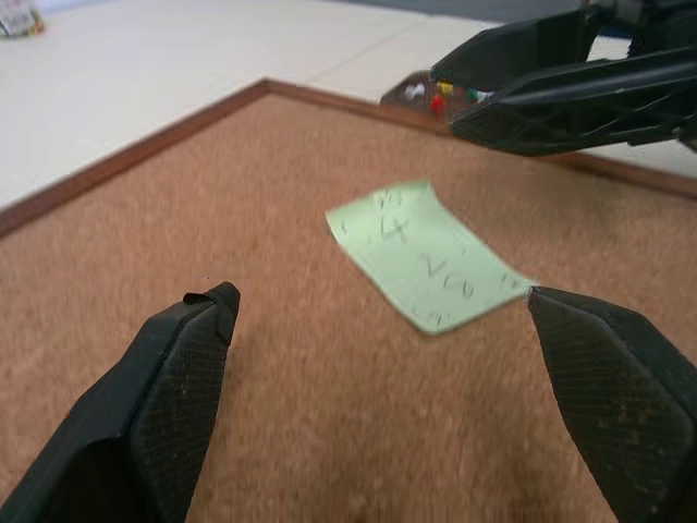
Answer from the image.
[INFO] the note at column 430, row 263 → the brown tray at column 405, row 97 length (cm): 16.8
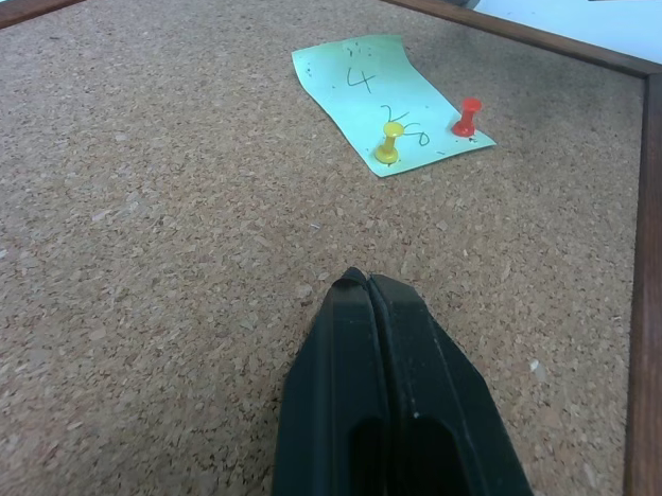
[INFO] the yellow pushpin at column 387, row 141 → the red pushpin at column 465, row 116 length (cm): 3.5
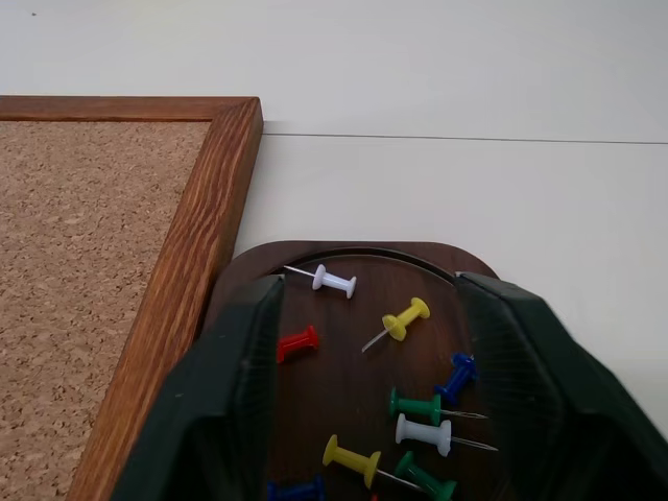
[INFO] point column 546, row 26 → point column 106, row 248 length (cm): 29.8
